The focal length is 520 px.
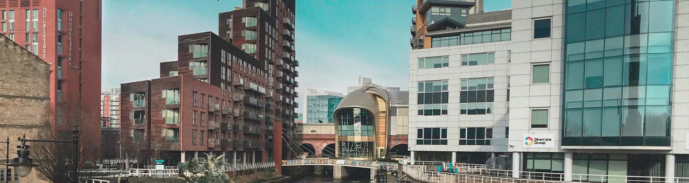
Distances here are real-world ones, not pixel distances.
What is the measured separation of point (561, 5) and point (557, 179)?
10660mm

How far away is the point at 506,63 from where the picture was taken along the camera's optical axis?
49.0 meters

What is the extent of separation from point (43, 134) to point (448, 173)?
27451 millimetres

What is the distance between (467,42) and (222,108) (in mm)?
32126

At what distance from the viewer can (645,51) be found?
2762cm

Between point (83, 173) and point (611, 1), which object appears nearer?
point (611, 1)

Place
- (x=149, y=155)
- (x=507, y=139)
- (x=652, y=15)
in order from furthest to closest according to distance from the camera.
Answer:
(x=149, y=155), (x=507, y=139), (x=652, y=15)

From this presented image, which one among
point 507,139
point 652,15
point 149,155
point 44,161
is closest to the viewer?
point 652,15

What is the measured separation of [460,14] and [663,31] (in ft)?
121

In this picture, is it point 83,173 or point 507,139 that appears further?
point 507,139

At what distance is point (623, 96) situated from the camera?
28094 millimetres

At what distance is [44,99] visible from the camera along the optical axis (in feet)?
123

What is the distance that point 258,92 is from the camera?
7994cm

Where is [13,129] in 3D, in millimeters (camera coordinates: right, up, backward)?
(-23040, -2643, -35906)

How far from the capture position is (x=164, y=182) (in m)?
46.1

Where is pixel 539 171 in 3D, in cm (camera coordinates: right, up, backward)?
(1219, -501, -3228)

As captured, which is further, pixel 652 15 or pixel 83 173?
pixel 83 173

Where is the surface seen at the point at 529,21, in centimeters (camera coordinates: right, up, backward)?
(1169, 439, -3250)

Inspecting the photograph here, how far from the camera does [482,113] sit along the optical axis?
50500 millimetres

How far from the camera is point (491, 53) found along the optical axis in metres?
50.1

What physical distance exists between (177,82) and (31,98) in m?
20.1

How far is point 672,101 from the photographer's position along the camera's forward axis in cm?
2769

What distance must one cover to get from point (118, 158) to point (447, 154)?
147 ft
